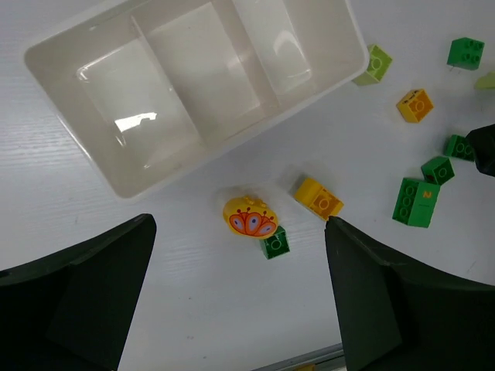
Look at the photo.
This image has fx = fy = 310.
whats the distance to the dark green lego at (466, 50) from the gripper fingers
a. 17.2 inches
b. 36.8 inches
a

State the lateral offset of the dark green brick at (458, 148) with respect to the gripper tips.
a. right 12.0 inches
b. left 12.0 inches
a

Give the horizontal offset in the image from the fingertips to the small green brick at (274, 246).
a. left 1.5 inches
b. right 1.5 inches
b

Suppose you drive the end effector forward by 4 inches. Would you still come up short of the dark green brick at (458, 148)?
a. No
b. Yes
b

